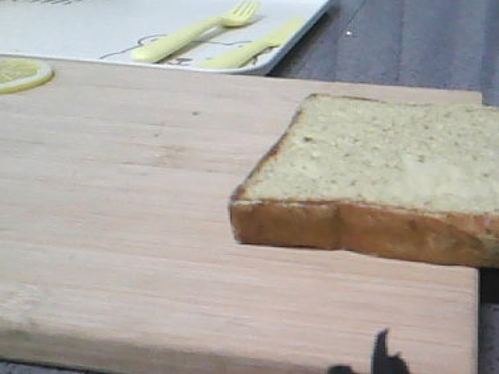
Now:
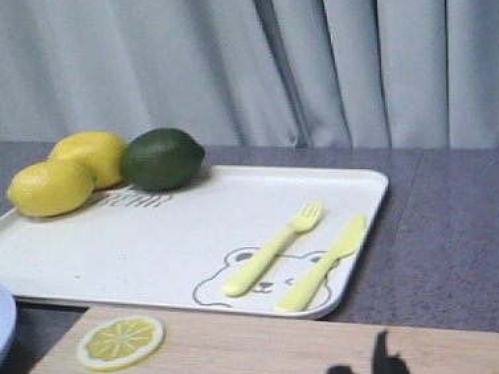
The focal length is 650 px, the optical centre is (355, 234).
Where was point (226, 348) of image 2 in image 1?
[126, 86]
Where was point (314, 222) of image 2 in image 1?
[246, 21]
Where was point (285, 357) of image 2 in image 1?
[195, 95]
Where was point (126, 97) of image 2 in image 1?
out of view
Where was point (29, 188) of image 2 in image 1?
out of view
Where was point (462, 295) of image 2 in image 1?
[408, 78]
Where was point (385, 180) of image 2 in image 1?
out of view
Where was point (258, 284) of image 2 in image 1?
[175, 59]
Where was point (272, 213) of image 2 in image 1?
[199, 14]
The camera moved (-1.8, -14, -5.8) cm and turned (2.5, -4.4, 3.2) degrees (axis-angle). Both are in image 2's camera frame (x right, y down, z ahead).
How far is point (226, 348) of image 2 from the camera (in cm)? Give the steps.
Match in image 1: (126, 86)
Lens distortion: small
Corrected for the turn = (126, 86) rotated by (-2.5, 4.4, -3.2) degrees = (176, 130)
Parallax in y = 130 - 348 = -218 px
Pixels from centre = 130 - 234 = -104 px
Depth = (focal length * move down - pixels from centre * move ahead) / parallax = (650 * (-14) - (-104) * (-5.8)) / (-218) = (-9100 - 603.2) / (-218) = -9703.2 / (-218) = 44.5 cm
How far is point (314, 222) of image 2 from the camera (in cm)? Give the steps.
Match in image 1: (246, 21)
Lens distortion: small
Corrected for the turn = (246, 21) rotated by (-2.5, 4.4, -3.2) degrees = (287, 59)
Parallax in y = 59 - 222 = -163 px
Pixels from centre = 59 - 234 = -175 px
Depth = (focal length * move down - pixels from centre * move ahead) / parallax = (650 * (-14) - (-175) * (-5.8)) / (-163) = (-9100 - 1015) / (-163) = -10115 / (-163) = 62.1 cm
